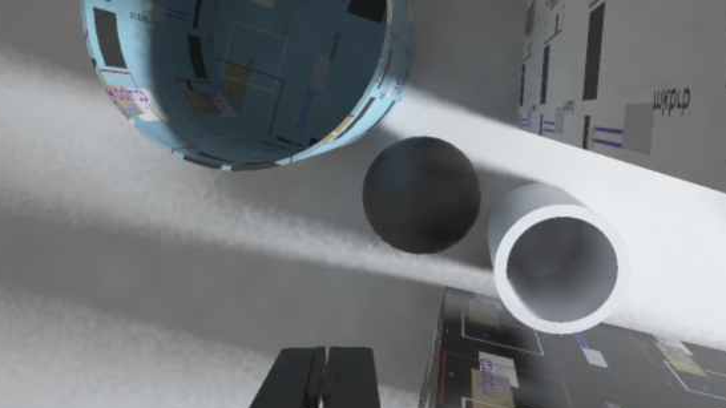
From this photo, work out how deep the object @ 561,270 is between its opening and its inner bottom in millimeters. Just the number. 71
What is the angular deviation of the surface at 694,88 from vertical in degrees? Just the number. 0
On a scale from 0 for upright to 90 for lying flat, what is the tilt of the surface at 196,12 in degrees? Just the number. 0
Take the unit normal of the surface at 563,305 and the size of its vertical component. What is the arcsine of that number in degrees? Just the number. 0
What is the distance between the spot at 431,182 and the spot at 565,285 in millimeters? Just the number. 77
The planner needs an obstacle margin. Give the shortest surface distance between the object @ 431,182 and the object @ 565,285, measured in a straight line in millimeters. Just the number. 8
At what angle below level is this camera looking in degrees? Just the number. 79
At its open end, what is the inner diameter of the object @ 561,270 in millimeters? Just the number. 40
